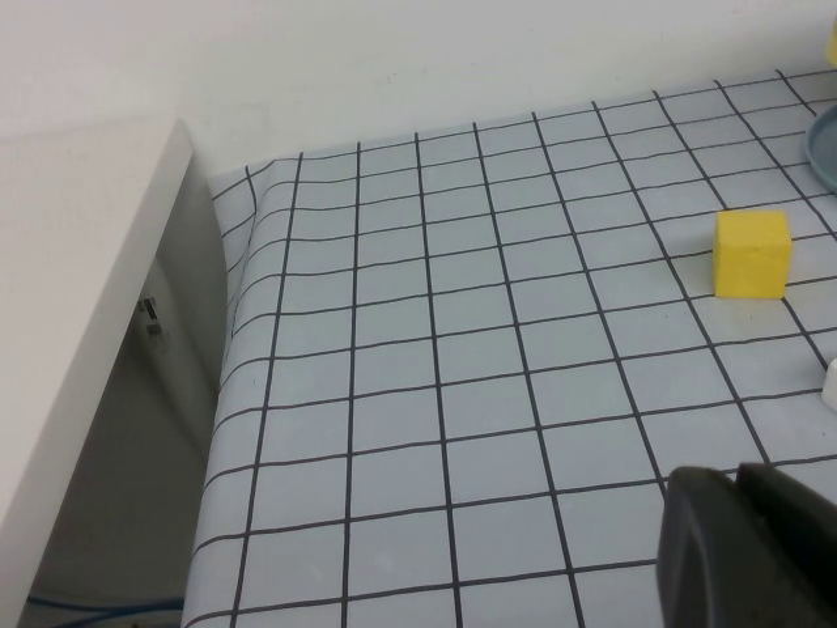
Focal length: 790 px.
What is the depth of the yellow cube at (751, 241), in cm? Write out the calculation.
Physical span ≈ 5.0 cm
Endpoints: (751, 211), (751, 297)
Span in the image = 297 − 211 = 86 px
Distance = focal length × physical span ÷ span in the image = 790 × 5.0 ÷ 86 = 45.9 cm
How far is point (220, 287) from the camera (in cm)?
76.8
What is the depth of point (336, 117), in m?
0.69
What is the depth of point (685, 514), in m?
0.10
